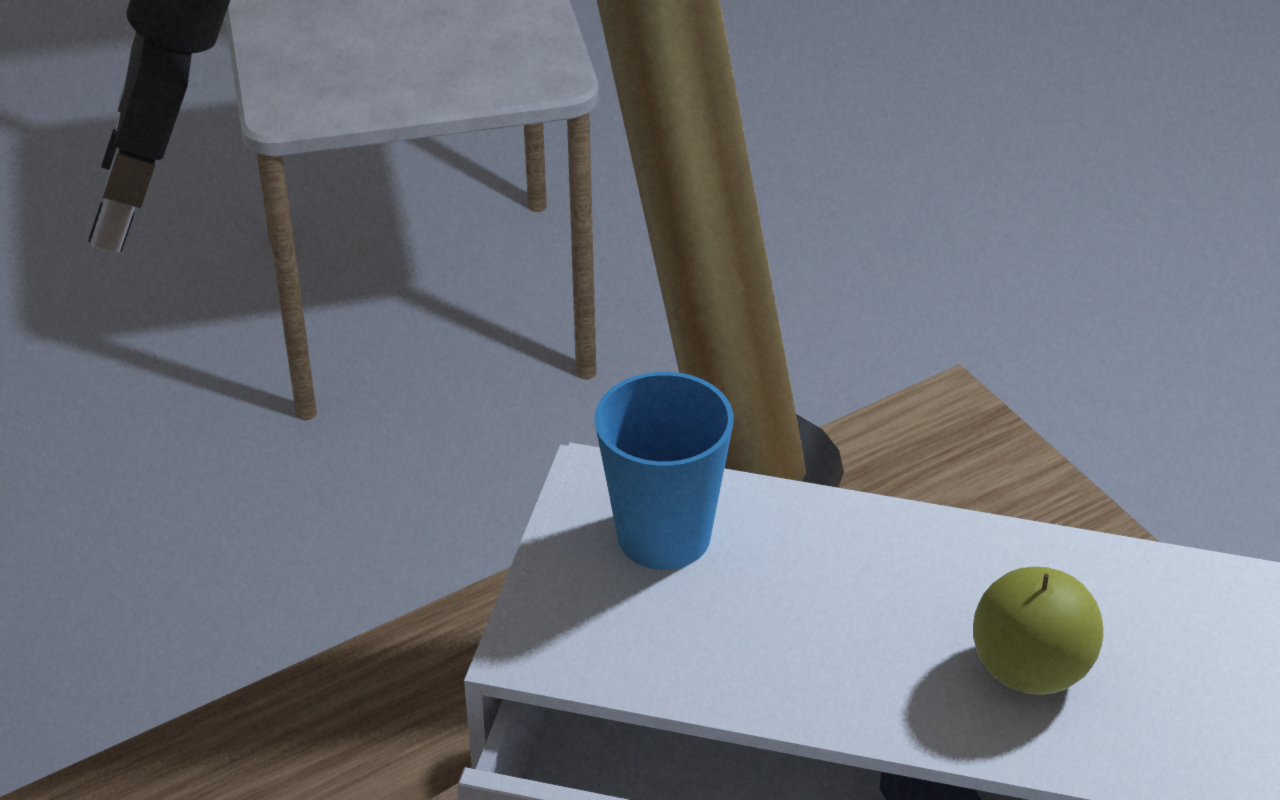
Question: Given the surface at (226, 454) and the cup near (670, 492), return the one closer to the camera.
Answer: The cup near (670, 492).

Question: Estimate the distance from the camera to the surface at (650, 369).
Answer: 3.21m.

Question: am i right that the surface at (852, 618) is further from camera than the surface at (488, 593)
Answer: No.

